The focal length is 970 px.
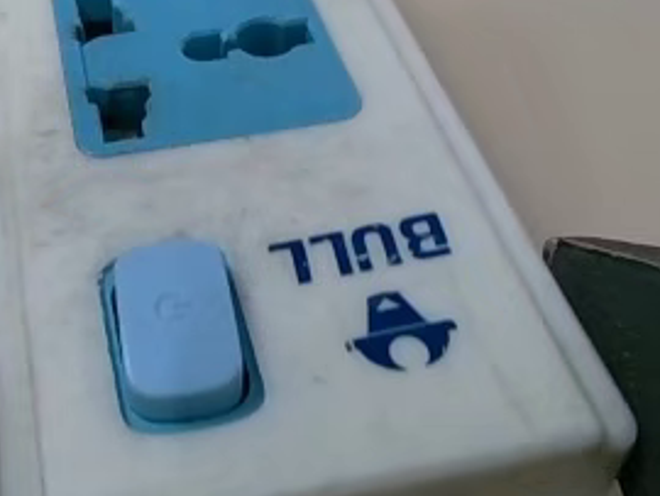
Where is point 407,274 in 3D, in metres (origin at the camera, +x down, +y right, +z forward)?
(0.002, 0.007, 0.092)

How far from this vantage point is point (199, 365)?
8.1cm

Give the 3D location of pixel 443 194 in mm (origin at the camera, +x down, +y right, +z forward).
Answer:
(-5, 11, 98)

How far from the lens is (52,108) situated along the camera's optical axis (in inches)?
3.99

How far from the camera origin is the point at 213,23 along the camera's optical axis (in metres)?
0.114

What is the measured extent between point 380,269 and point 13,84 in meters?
0.046

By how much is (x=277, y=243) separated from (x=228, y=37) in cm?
3.2

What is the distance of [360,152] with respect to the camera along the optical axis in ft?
0.330

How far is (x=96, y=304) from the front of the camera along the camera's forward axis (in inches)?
3.40

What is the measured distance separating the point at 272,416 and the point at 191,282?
1.4cm

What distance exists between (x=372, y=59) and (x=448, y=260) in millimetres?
30

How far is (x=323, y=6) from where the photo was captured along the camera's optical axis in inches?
4.66

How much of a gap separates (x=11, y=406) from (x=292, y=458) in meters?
0.024

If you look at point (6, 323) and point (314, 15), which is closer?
point (6, 323)

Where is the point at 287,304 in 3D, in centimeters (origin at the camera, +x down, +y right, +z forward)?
(0.5, -0.4, 8.9)

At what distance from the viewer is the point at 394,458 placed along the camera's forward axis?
0.080 m

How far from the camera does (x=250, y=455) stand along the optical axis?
0.079 metres

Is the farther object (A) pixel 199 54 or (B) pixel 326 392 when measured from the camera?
(A) pixel 199 54

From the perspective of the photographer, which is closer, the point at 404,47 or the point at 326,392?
the point at 326,392

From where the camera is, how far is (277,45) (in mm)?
117
